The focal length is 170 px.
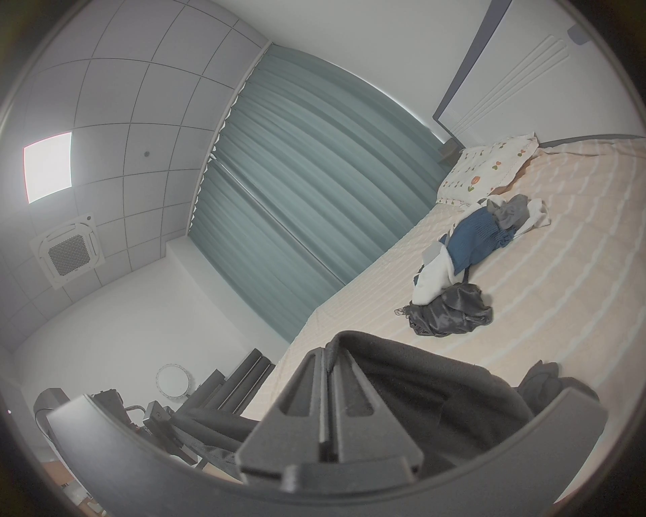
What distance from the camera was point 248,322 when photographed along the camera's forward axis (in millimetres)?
2609

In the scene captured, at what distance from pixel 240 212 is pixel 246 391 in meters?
2.46

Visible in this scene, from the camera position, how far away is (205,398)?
5.184 ft

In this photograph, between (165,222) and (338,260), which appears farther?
(165,222)

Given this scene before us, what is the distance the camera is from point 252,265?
242.5cm

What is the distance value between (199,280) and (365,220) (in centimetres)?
268.6

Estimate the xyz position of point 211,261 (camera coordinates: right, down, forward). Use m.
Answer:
(-1.954, 0.055, 2.776)

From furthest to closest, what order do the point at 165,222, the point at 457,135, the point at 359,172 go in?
1. the point at 165,222
2. the point at 359,172
3. the point at 457,135

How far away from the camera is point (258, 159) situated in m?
1.78

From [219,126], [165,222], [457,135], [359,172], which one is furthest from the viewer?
[165,222]

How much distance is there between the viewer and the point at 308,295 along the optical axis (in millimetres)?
2254

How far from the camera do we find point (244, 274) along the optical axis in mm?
2567

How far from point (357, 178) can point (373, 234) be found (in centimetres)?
55.5

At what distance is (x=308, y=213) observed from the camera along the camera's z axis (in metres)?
1.83

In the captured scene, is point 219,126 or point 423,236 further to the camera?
point 219,126

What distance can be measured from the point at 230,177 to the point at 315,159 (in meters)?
1.21

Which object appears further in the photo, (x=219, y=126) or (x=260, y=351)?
(x=260, y=351)

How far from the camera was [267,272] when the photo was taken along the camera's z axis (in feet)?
7.76

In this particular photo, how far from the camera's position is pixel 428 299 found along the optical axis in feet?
1.38

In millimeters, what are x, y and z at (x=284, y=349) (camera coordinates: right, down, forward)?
(-628, 1512, 2675)

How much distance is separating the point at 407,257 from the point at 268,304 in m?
2.25

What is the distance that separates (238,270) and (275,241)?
941 millimetres

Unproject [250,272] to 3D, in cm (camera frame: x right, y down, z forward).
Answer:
(-107.0, 20.7, 249.0)
